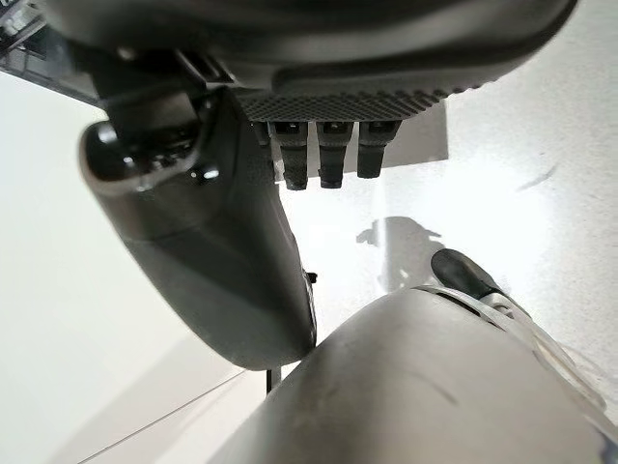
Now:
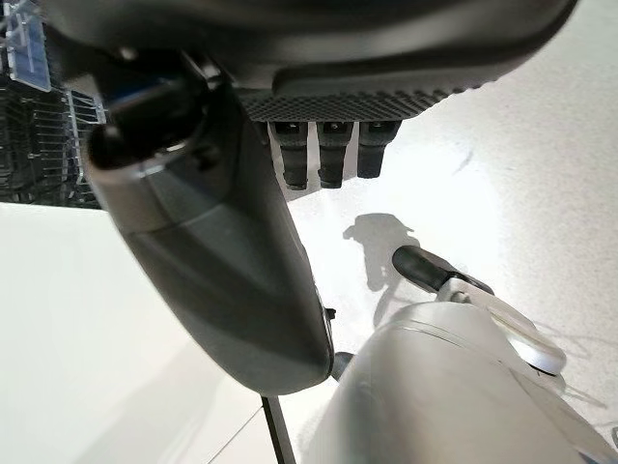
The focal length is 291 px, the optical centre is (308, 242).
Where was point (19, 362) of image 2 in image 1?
[62, 248]
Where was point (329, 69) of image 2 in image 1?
on the gripper
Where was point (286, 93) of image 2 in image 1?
on the gripper
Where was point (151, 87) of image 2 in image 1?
on the gripper
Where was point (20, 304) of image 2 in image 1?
[74, 195]
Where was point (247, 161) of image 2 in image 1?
on the gripper
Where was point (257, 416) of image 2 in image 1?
hidden
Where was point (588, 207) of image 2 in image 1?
out of view
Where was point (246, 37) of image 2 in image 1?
on the gripper
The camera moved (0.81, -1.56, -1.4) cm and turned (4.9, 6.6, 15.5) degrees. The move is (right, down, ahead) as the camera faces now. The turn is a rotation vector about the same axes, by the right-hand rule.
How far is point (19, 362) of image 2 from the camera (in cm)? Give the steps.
In image 1: (62, 248)
Lens distortion: small
Without the rotation = (62, 248) rotated by (-4.9, -6.6, -15.5) degrees = (10, 354)
Shift in x = 10 − 19 = -9 px, too small to triangulate
Depth by eye ≈ 30.7 cm
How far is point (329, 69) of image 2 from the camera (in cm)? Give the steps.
In image 1: it moves with the camera, so can't triangulate
Depth by eye ≈ 5.5 cm
